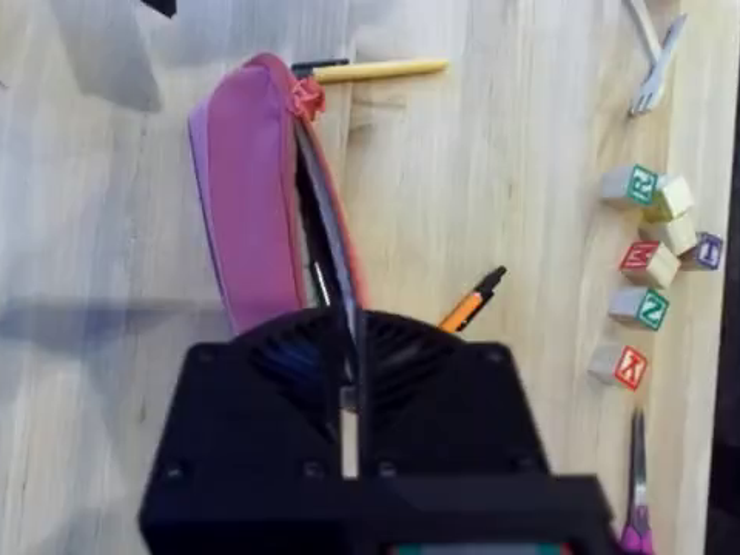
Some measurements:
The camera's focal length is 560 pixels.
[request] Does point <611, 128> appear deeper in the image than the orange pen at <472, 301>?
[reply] yes
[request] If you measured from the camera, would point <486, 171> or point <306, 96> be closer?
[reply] point <306, 96>
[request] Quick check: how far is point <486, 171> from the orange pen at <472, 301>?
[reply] ~10.6 cm
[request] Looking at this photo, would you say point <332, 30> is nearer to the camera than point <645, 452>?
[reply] yes
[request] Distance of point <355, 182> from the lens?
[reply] ~41.3 cm
